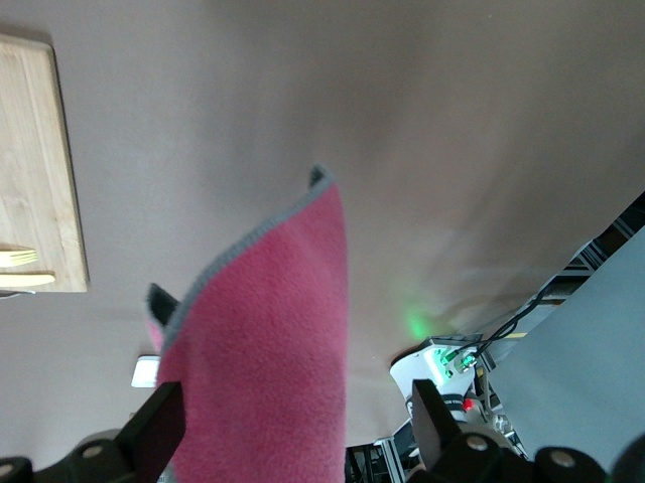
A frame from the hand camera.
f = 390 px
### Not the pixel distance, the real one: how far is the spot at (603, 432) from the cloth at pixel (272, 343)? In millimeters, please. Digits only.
674

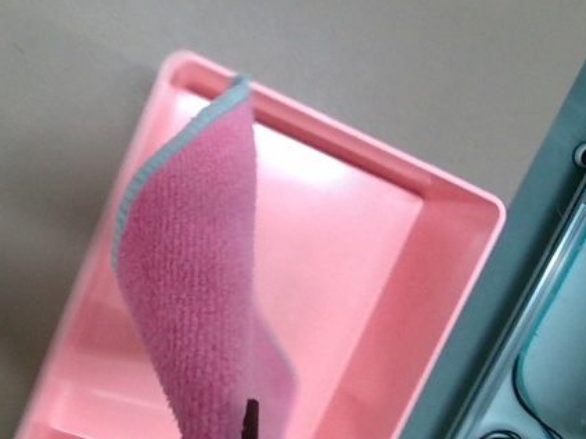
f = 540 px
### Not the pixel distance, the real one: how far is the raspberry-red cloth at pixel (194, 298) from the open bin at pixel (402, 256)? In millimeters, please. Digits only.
345

